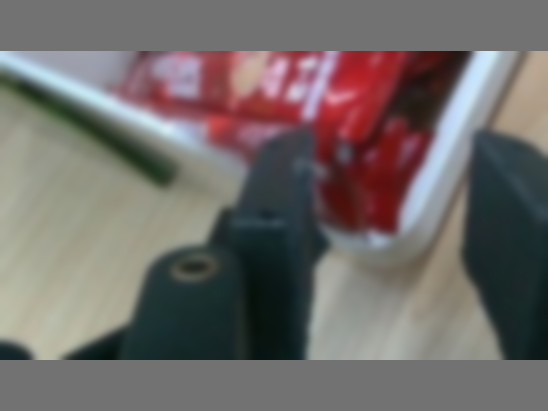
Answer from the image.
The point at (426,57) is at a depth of 139 mm.
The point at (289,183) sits 88 mm from the camera.
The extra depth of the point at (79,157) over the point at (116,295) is 49 mm.
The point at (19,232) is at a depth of 299 mm.
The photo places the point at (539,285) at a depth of 73 mm.
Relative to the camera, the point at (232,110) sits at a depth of 161 mm.
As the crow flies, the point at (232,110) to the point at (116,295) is 122 mm.
